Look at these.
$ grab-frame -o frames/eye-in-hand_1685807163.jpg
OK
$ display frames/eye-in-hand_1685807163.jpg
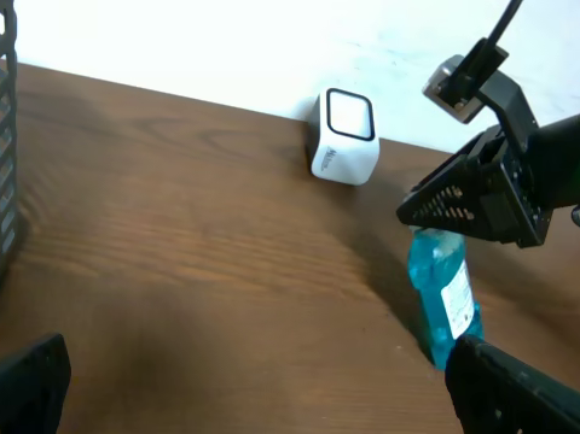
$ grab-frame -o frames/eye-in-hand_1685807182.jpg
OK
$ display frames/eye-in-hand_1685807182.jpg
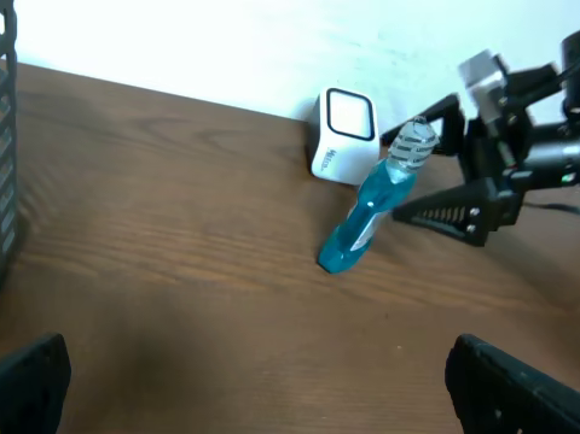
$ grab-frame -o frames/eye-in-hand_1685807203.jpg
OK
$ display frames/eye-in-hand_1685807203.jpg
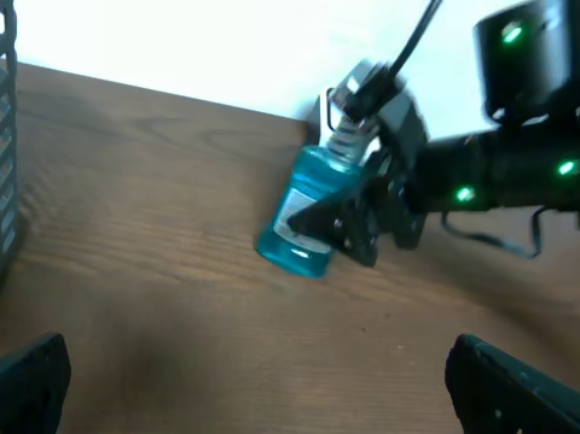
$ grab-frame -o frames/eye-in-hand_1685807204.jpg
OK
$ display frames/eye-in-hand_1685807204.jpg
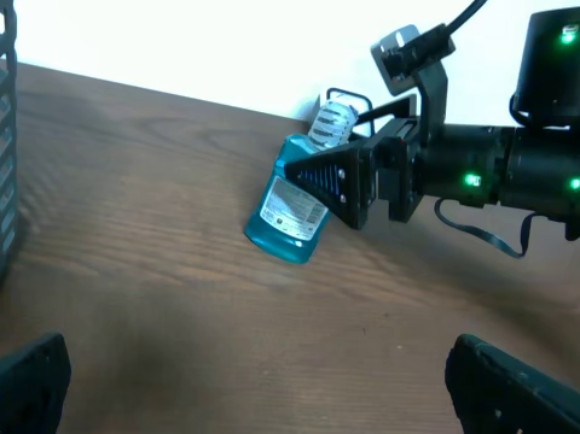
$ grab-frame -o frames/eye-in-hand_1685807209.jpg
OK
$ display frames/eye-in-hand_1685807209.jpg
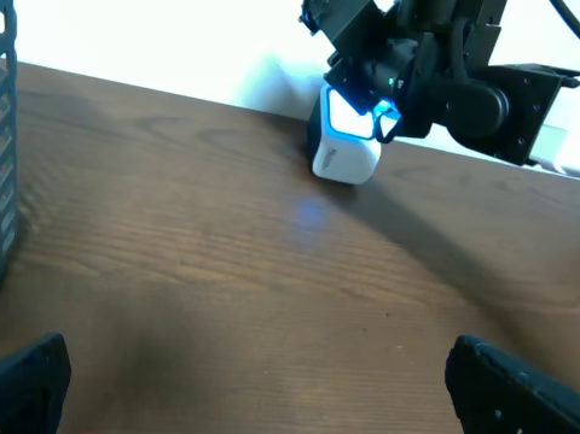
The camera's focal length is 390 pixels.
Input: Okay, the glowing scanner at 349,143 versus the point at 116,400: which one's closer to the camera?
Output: It's the point at 116,400.
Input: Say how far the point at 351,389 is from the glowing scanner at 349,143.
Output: I'd say 31.2 cm.
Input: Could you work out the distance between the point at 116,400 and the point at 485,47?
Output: They're about 38.0 cm apart.
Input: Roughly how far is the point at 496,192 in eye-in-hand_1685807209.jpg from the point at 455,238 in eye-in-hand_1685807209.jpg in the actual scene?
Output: Roughly 20.3 cm in a straight line.
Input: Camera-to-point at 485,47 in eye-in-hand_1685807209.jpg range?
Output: About 30.7 cm.
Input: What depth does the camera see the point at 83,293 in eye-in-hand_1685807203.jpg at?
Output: Estimated at 32.0 cm.
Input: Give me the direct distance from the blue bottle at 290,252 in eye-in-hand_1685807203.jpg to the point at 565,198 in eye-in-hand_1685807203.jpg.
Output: That's roughly 22.9 cm.
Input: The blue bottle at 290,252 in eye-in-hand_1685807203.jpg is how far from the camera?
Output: Looks like 40.2 cm.
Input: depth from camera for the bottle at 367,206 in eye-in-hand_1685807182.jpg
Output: It's 37.2 cm away.
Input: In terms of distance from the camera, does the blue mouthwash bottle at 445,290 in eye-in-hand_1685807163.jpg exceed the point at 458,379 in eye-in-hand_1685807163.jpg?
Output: Yes.
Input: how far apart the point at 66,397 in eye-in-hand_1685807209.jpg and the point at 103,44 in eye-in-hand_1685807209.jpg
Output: Roughly 47.1 cm.
